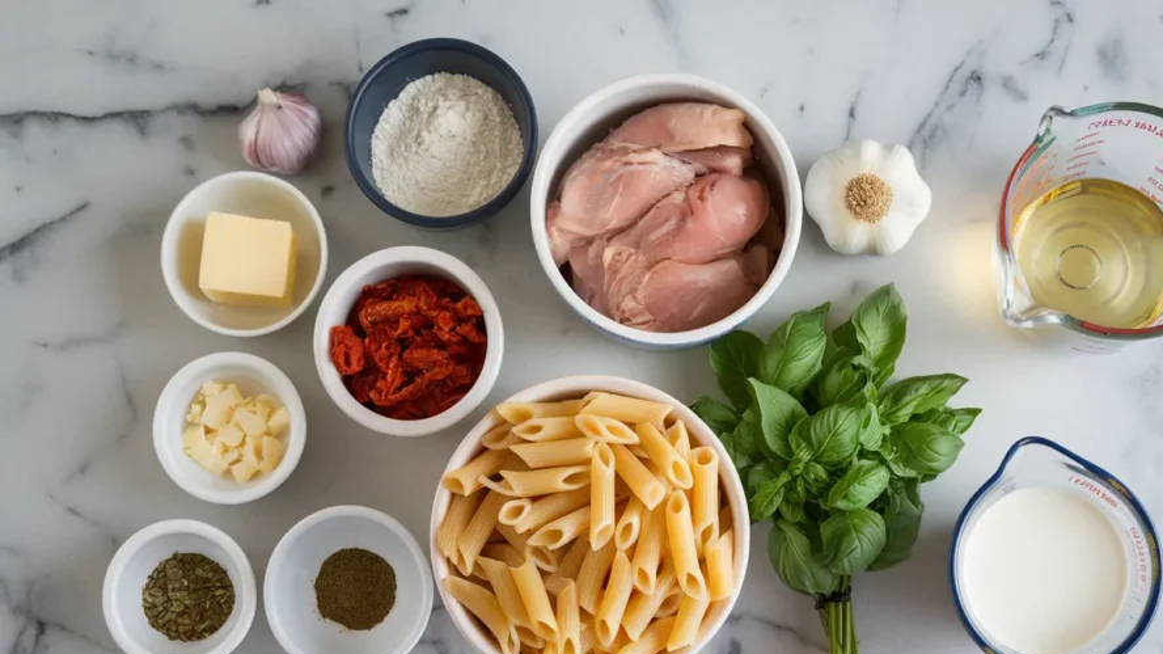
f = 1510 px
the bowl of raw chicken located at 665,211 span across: 14.0 cm
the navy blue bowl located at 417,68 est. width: 10.1 cm
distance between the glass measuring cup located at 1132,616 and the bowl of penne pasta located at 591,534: 29.3 cm
